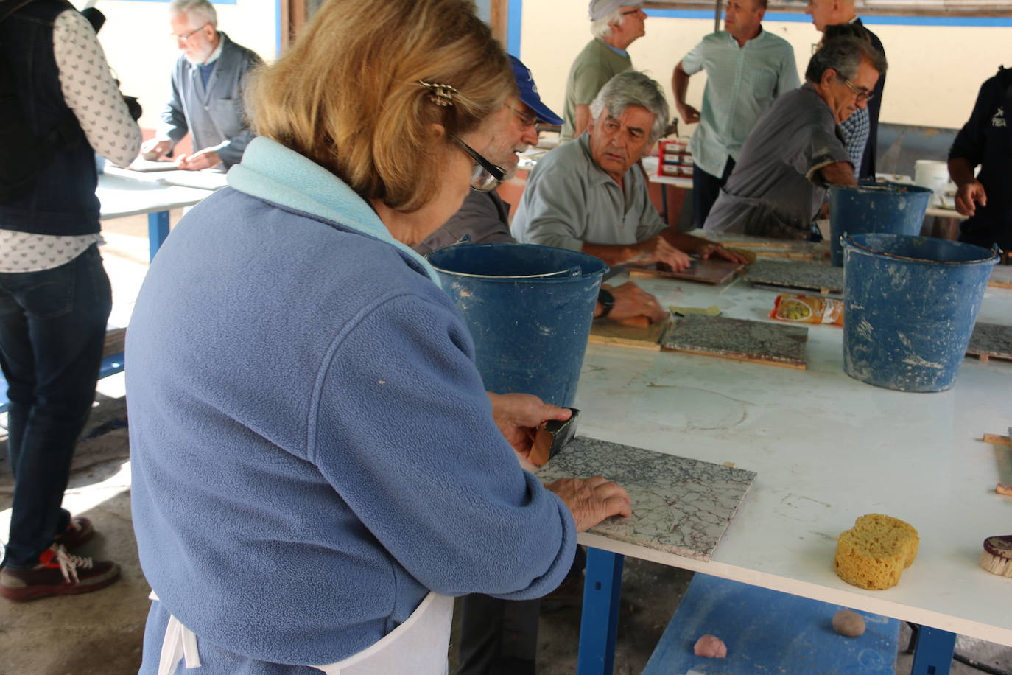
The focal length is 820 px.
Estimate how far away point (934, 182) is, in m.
4.965
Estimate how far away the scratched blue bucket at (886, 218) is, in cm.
249.8
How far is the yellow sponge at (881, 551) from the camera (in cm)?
102.8
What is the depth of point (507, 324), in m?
1.392
